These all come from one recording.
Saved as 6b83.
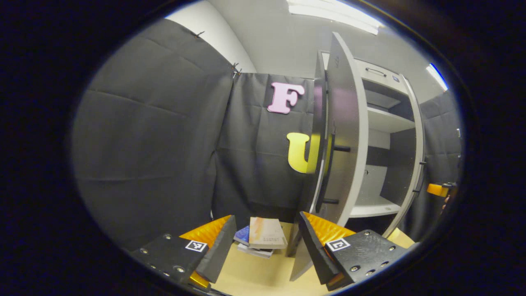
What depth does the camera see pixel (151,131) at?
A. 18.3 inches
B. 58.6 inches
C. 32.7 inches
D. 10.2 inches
A. 18.3 inches
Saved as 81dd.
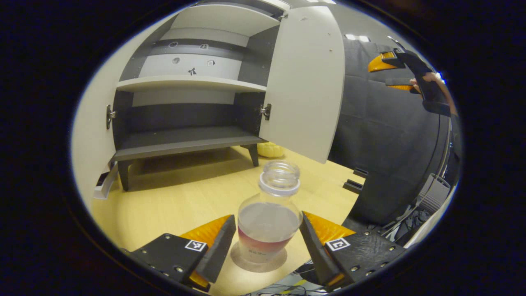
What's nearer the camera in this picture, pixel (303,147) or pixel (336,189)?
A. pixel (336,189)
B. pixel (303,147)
B. pixel (303,147)
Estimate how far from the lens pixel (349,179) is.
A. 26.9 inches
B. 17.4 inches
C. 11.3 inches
B. 17.4 inches
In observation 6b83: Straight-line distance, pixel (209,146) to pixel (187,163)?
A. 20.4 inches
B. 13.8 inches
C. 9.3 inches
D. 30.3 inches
C. 9.3 inches
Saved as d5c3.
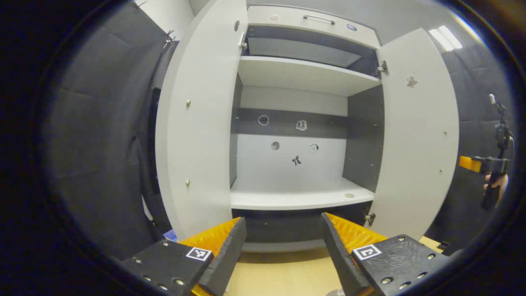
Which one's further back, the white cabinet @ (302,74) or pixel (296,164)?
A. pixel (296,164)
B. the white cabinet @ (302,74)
A. pixel (296,164)
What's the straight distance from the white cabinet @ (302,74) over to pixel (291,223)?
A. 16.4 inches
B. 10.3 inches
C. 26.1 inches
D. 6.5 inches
C. 26.1 inches
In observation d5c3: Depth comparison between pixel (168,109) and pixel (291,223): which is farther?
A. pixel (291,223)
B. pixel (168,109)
A. pixel (291,223)
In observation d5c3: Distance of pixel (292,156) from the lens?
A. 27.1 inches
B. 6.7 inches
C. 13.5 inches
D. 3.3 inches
A. 27.1 inches
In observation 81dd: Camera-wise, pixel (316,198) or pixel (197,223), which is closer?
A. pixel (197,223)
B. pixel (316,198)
A. pixel (197,223)
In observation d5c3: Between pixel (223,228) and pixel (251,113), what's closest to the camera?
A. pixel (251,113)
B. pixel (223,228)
B. pixel (223,228)
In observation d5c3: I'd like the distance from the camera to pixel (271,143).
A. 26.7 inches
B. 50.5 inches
A. 26.7 inches
